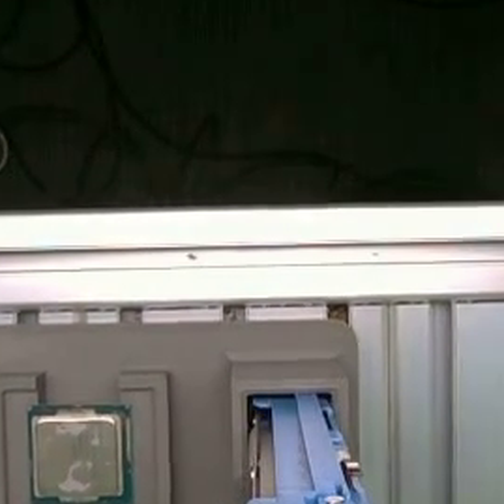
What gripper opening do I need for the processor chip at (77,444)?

Approximately 3.4 cm.

